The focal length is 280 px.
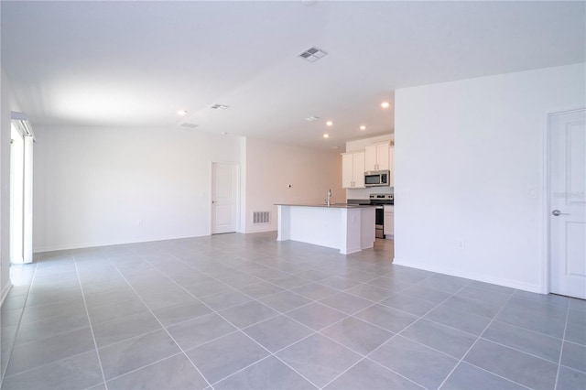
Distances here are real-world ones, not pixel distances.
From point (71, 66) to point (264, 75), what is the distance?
2.10 m

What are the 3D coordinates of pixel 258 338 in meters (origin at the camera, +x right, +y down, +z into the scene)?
(-0.26, 1.10, 2.15)

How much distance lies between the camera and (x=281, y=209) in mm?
6578

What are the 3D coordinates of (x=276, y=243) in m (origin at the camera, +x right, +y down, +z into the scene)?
(-0.38, 1.07, 6.27)

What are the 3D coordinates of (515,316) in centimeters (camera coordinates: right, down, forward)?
(204, 111, 257)

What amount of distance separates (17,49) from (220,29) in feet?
6.27

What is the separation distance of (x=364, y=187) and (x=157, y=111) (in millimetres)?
5272

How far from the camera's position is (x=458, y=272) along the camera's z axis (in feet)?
12.3

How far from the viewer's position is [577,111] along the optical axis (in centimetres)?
306

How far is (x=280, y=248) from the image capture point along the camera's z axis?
5625mm

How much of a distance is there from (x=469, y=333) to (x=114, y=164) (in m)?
6.70

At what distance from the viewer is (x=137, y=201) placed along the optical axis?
6.29 meters

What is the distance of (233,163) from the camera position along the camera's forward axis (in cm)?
777

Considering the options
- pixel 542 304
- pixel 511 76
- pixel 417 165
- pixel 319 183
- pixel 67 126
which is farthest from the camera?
pixel 319 183

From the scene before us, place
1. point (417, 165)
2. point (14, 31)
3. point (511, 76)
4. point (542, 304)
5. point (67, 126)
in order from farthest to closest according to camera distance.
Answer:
point (67, 126) → point (417, 165) → point (511, 76) → point (542, 304) → point (14, 31)

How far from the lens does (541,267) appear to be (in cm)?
319

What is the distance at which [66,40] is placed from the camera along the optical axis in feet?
8.23

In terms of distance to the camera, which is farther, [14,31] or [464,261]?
[464,261]

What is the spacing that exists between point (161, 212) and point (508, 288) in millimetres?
6535

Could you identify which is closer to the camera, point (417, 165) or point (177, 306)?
point (177, 306)

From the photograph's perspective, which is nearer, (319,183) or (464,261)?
(464,261)

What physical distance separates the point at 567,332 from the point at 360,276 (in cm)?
199

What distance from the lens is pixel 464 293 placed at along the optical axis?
3129 mm
